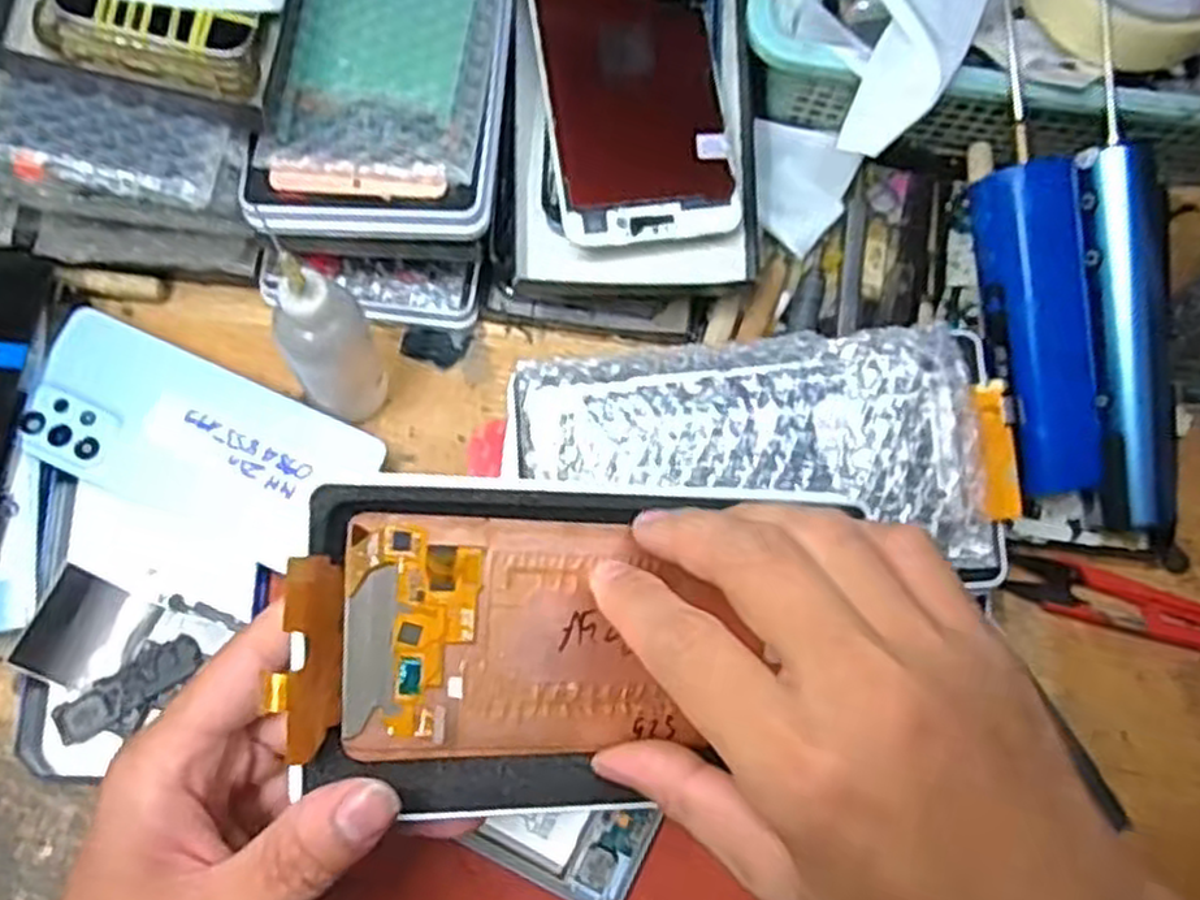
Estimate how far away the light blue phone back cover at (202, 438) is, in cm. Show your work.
Opposite edges: (58, 332), (375, 475)
Actual span ~ 15.3 cm
Span in pixels = sqrt((375 - 58)**2 + (475 - 332)**2) = 348 px
Focal length ~ 930 px
Depth = focal length * actual span / span in pixels = 930 * 15.3 / 348 = 40.9 cm
